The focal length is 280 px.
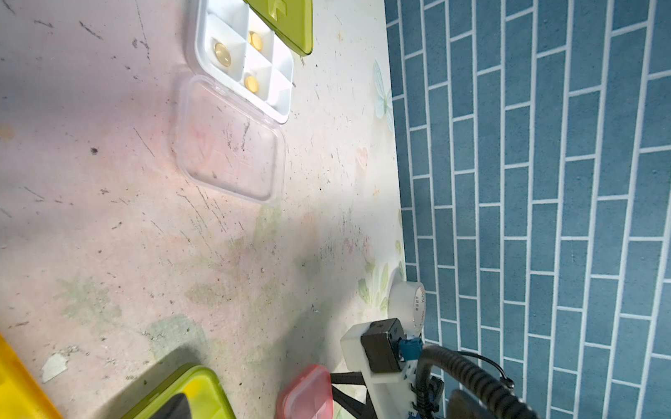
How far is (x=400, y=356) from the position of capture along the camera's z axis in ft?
0.673

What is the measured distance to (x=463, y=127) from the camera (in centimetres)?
56.4

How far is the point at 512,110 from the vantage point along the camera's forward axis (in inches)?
20.58

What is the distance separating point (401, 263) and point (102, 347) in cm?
51.8

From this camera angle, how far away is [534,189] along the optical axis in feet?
1.731

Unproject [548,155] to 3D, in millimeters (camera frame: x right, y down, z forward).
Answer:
(359, -83, 509)

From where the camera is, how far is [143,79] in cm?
17.1

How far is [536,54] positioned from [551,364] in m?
0.540

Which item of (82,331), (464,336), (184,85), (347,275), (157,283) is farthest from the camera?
(464,336)

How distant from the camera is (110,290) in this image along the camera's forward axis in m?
0.146

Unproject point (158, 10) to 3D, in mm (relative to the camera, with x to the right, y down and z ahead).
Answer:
(-113, -117, 181)

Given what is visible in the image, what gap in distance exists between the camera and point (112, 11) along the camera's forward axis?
0.159 m

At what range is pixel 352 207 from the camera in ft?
1.299

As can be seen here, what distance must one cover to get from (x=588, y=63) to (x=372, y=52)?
1.058 feet

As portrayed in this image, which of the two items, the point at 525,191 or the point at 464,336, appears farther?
the point at 464,336

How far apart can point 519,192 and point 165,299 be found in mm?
584

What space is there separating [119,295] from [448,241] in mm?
596

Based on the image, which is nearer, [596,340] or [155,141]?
[155,141]

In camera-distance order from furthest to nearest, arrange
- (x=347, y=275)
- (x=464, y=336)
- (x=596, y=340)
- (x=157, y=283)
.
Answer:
(x=464, y=336), (x=596, y=340), (x=347, y=275), (x=157, y=283)

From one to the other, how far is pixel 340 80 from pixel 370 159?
4.78 inches

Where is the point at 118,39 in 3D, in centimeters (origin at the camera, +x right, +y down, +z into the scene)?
(-12.4, -9.0, 16.0)

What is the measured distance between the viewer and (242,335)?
22.2 centimetres
